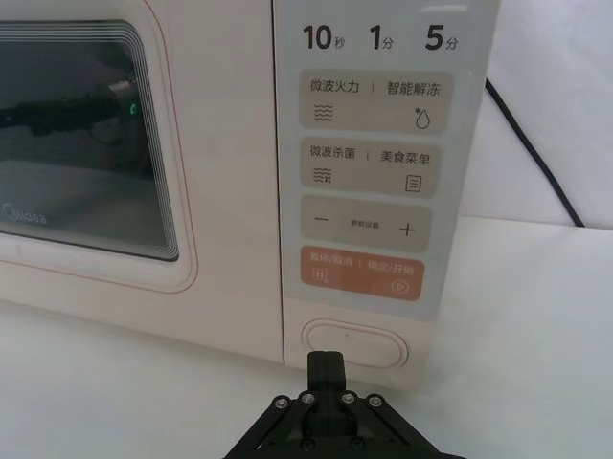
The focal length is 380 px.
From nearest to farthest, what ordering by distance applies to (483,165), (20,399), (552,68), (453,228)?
(453,228), (20,399), (552,68), (483,165)

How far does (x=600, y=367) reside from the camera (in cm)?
24.5

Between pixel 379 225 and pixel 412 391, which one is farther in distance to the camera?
pixel 412 391

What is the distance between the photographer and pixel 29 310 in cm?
29.4

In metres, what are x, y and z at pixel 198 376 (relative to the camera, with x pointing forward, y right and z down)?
(0.238, -0.068, 0.092)

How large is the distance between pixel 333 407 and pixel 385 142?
0.105 metres

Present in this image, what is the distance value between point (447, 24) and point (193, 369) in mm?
231

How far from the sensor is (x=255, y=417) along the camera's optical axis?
0.699 ft

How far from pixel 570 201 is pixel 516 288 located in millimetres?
170

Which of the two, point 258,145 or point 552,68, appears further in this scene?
point 552,68

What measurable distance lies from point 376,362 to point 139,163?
16.6 centimetres

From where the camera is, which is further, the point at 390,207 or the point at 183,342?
the point at 183,342

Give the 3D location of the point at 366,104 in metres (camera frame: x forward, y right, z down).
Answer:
(0.147, 0.024, -0.050)

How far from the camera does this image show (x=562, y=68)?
1.184 ft

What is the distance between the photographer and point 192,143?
0.178 m

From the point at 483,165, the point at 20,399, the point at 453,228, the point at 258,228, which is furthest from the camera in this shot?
the point at 483,165

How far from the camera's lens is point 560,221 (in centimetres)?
42.9

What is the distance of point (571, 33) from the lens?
0.346 m

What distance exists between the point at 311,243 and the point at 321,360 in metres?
0.054

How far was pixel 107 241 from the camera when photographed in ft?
0.753

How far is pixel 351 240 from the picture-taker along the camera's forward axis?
175 millimetres

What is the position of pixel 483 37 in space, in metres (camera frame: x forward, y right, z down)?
(0.127, 0.060, -0.066)
